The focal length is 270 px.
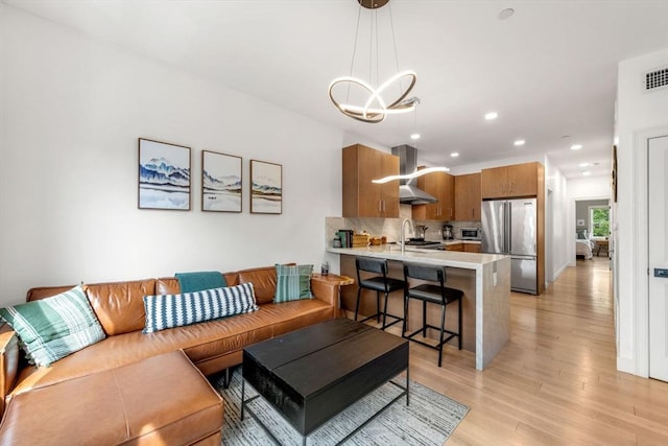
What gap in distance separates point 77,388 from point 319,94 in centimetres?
320

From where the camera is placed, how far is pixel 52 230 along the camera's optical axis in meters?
2.11

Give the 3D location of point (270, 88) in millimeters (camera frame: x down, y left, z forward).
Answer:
(-1534, 720, 3076)

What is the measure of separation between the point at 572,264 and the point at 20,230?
11930 millimetres

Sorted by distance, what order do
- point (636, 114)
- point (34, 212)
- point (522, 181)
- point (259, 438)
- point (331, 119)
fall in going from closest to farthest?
point (259, 438)
point (34, 212)
point (636, 114)
point (331, 119)
point (522, 181)

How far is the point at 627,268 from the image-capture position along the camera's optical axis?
2494mm

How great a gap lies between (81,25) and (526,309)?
6.22m

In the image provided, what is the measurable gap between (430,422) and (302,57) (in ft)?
10.2

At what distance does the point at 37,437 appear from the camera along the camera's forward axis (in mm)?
1073

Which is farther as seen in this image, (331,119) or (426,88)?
(331,119)

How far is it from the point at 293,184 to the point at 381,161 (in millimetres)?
1571

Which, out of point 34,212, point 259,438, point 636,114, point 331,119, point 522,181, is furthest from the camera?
point 522,181

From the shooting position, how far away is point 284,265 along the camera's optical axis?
331cm

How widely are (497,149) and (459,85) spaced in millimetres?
3071

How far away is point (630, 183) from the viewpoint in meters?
2.47

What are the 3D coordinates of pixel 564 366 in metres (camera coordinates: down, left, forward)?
(1.35, -2.17, 2.55)

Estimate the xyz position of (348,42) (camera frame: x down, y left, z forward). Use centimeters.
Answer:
(-152, -12, 227)

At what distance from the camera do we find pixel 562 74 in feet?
8.93

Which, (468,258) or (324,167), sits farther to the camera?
(324,167)

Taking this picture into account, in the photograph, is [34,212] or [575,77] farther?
[575,77]

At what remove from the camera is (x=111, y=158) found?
2.36 metres

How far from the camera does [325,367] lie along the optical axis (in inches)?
63.4

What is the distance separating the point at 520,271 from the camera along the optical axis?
5285 millimetres
